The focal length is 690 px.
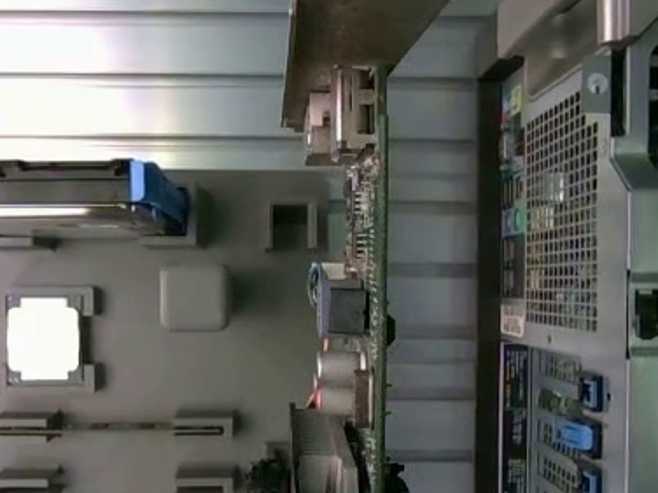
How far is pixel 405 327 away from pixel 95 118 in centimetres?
23.8

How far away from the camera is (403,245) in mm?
444

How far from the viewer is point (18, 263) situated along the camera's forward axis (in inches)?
16.49

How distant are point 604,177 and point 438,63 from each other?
0.18 meters

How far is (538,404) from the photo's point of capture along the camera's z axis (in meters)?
0.42

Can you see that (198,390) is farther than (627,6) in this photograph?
Yes

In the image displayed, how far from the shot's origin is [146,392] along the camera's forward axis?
1.381 feet

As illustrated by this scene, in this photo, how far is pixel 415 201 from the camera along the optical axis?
1.460ft

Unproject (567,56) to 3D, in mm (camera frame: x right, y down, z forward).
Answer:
(117, -93, 351)

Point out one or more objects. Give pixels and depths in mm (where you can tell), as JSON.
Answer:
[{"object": "grey holder", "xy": [254, 439], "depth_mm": 425}, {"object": "square processor", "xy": [46, 338], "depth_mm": 404}, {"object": "gpu", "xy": [368, 298]}]

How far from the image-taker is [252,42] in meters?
0.44

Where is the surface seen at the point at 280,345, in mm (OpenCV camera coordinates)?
(-31, 62, 430)

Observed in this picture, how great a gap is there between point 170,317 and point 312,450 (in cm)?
16.8

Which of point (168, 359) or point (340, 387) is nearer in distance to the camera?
point (340, 387)

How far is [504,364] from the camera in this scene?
0.43 metres

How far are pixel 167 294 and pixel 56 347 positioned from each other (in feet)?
0.51

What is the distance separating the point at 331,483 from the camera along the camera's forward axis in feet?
0.42

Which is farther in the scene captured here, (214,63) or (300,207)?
(214,63)
